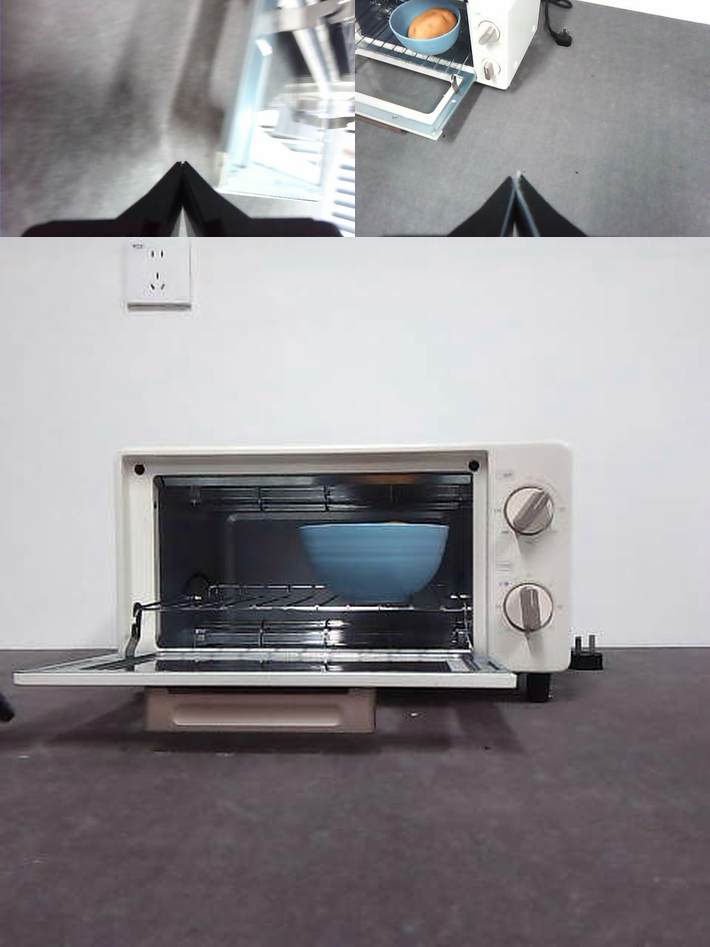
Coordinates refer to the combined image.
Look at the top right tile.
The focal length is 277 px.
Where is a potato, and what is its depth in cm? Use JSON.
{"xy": [432, 23], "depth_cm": 47.2}
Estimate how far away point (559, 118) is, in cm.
54.8
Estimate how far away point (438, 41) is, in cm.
46.7
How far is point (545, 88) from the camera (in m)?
0.59
